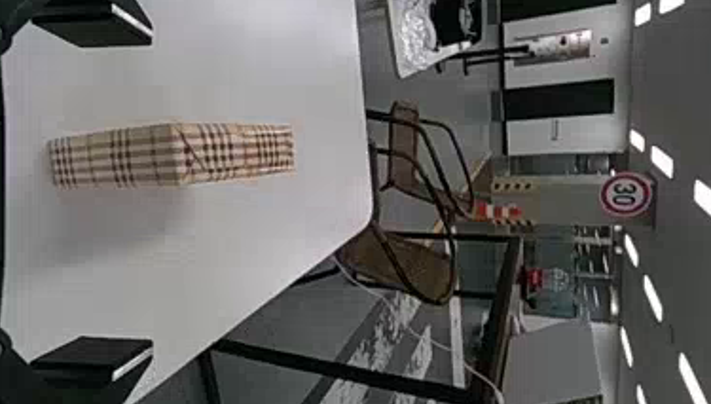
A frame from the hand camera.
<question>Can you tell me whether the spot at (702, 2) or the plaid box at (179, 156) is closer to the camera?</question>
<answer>The plaid box at (179, 156) is closer.</answer>
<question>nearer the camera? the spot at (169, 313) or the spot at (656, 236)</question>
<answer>The spot at (169, 313), I think.</answer>
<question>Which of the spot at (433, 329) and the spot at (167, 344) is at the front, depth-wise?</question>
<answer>The closer one is the spot at (167, 344).</answer>
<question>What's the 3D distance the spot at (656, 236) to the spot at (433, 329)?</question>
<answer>4.74 metres or so.</answer>
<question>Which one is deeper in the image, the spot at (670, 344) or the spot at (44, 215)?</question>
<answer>My answer is the spot at (670, 344).</answer>
